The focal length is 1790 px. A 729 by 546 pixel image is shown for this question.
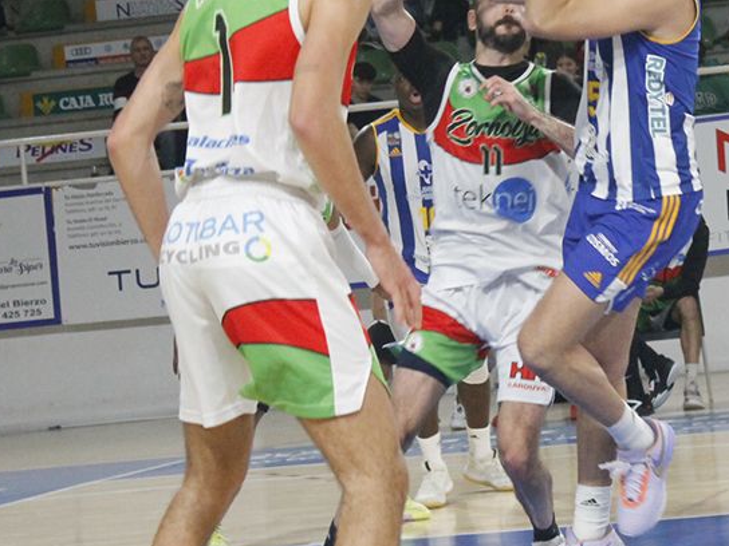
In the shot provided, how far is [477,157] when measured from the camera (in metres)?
6.20

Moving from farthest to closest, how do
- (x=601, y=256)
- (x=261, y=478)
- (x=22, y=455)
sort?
(x=22, y=455)
(x=261, y=478)
(x=601, y=256)

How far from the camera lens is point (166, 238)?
4040mm

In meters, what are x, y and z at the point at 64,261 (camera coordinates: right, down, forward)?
(-2.52, -0.10, 15.36)

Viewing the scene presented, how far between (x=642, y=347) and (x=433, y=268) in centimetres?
538

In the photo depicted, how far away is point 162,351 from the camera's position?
15.3m

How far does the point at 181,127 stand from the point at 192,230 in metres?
12.6

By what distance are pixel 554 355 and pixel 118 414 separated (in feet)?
34.4

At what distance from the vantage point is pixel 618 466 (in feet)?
19.3

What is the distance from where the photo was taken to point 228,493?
4.09 metres

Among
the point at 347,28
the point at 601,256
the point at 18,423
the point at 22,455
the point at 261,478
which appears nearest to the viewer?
the point at 347,28

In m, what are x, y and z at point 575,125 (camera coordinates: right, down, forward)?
(0.70, -0.49, 5.91)

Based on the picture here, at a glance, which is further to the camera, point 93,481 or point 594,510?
point 93,481

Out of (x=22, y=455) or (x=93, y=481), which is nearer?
(x=93, y=481)

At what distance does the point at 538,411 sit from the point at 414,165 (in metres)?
2.92

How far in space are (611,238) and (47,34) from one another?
14690 millimetres

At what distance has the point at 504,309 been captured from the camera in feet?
20.0

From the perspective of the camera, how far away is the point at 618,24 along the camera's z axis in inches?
206

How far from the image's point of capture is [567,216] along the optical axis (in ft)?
20.1

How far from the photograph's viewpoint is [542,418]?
5946mm

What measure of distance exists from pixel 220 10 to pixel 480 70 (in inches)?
89.7

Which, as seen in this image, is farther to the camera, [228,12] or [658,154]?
[658,154]

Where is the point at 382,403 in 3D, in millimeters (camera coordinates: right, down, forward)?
(40, 281, 3878)
